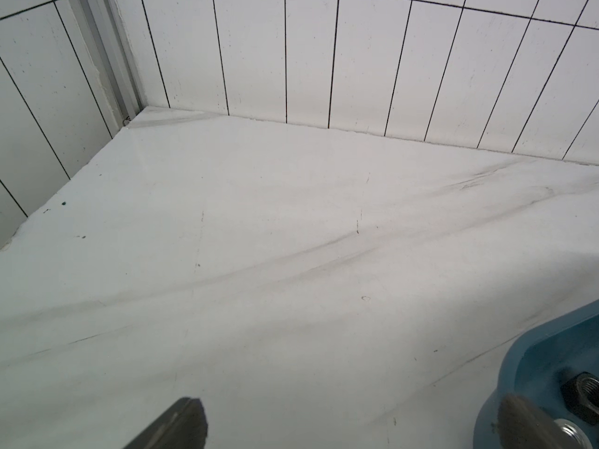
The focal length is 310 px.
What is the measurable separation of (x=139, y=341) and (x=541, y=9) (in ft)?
1.422

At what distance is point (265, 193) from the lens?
303 mm

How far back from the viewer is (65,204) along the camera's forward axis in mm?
288

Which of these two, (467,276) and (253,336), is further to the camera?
(467,276)

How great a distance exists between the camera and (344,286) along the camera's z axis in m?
0.230

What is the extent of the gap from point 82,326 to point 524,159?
0.469 meters

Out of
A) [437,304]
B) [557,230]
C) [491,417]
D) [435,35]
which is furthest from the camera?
[435,35]

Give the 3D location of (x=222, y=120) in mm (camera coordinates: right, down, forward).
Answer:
(-90, -119, 404)

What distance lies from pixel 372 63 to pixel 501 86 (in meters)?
0.148

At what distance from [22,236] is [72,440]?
161 millimetres

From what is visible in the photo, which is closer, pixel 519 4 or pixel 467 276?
pixel 467 276

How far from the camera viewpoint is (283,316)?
0.701ft

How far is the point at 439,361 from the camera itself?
19.1 cm

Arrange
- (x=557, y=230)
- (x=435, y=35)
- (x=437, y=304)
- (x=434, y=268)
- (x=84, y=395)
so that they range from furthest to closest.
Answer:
(x=435, y=35) → (x=557, y=230) → (x=434, y=268) → (x=437, y=304) → (x=84, y=395)

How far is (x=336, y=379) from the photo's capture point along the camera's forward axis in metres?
0.185

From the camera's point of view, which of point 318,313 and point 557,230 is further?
point 557,230

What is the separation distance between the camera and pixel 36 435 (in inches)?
6.70

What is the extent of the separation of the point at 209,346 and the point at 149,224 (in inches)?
4.71

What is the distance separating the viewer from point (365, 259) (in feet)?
0.813

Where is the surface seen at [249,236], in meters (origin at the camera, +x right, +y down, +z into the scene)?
(-0.038, 0.009, 0.263)

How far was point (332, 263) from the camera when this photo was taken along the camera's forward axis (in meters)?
0.245

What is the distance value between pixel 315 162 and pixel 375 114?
0.107 metres

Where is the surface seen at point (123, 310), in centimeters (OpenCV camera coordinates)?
(-11.0, 5.2, 21.7)
